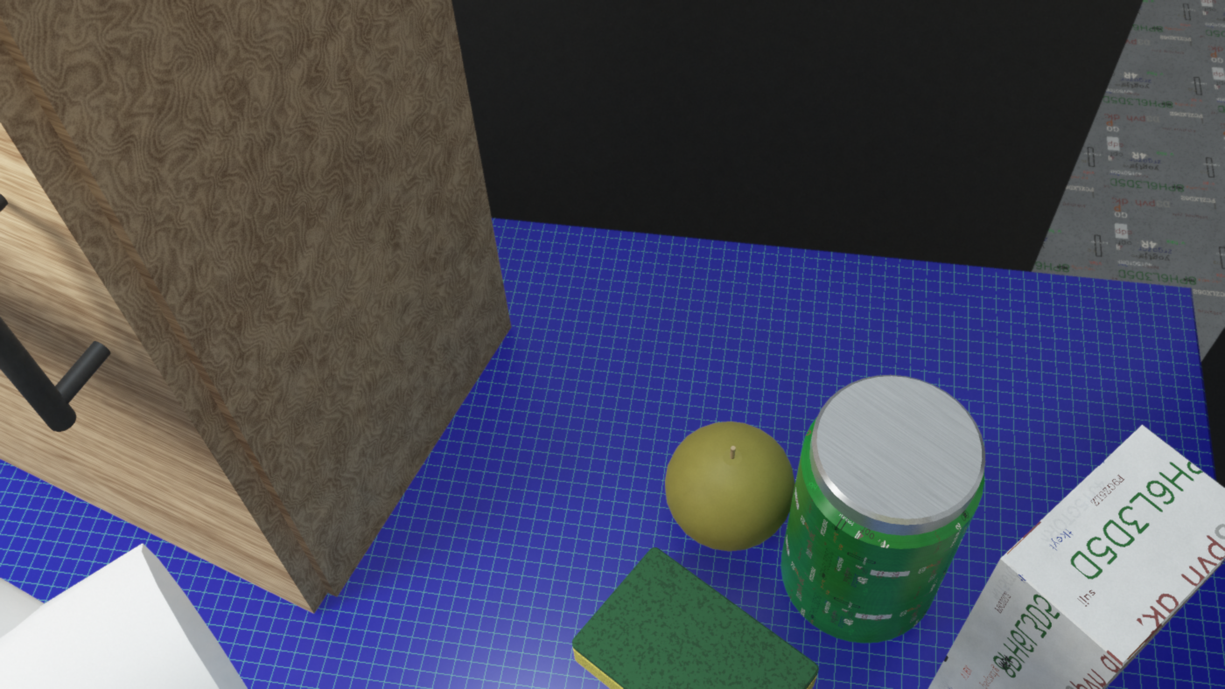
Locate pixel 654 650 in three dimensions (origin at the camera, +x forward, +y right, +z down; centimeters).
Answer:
(63.9, 2.2, 16.0)

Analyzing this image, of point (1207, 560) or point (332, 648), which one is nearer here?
point (1207, 560)

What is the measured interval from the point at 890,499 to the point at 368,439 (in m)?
0.277

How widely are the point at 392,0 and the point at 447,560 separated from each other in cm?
32.5

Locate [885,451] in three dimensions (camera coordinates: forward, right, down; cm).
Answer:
(56.2, 12.5, 4.9)

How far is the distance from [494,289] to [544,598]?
0.187 metres

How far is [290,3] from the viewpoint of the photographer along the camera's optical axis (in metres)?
0.457

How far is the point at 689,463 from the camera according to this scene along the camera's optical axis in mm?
661

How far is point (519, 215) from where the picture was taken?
53.97 inches

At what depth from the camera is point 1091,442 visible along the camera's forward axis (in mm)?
727

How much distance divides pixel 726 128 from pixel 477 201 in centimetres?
58.0

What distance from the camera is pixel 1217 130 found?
2.103m

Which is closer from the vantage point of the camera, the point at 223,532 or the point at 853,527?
the point at 853,527

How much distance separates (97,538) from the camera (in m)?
0.716

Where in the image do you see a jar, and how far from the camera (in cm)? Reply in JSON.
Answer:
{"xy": [880, 506], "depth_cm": 54.7}

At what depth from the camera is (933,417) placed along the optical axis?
571mm

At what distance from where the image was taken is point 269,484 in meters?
0.577

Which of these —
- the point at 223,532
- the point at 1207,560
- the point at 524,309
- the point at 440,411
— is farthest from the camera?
the point at 524,309
